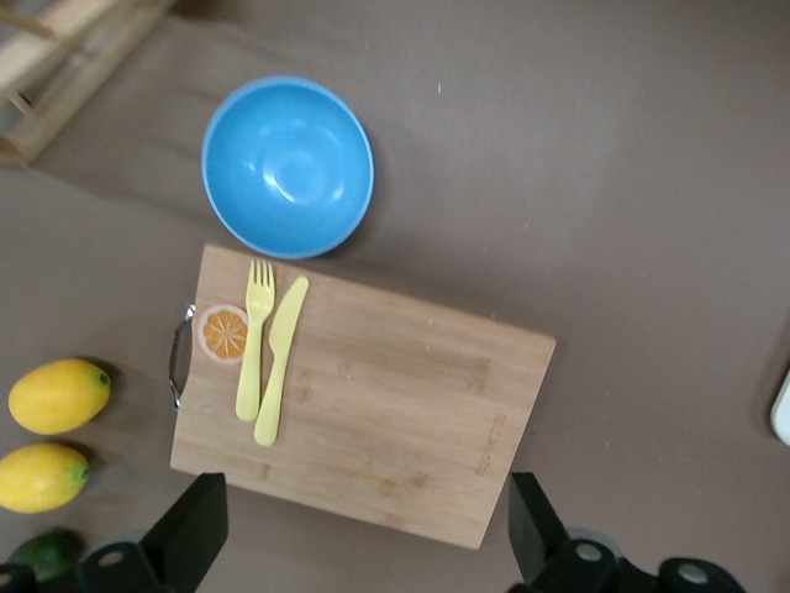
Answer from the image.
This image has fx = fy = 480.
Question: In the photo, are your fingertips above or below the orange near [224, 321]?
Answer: Below.

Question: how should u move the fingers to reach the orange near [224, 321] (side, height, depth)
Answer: Left by 15.2 cm, up by 1.9 cm, forward by 28.0 cm.

